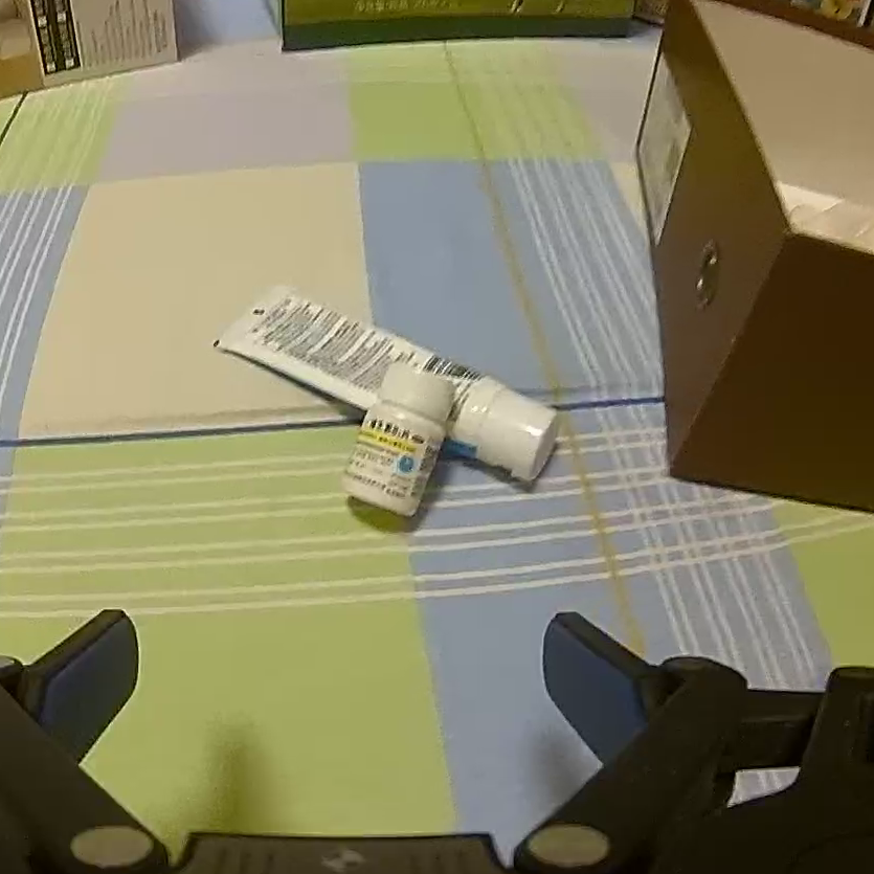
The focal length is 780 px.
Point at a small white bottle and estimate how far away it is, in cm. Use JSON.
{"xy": [401, 435], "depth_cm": 25.6}
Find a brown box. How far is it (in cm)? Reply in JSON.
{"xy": [825, 370], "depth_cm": 22.2}
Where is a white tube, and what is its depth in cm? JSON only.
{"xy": [290, 336], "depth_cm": 32.0}
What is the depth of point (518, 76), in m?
0.475
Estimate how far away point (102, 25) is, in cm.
43.9
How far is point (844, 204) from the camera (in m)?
0.402
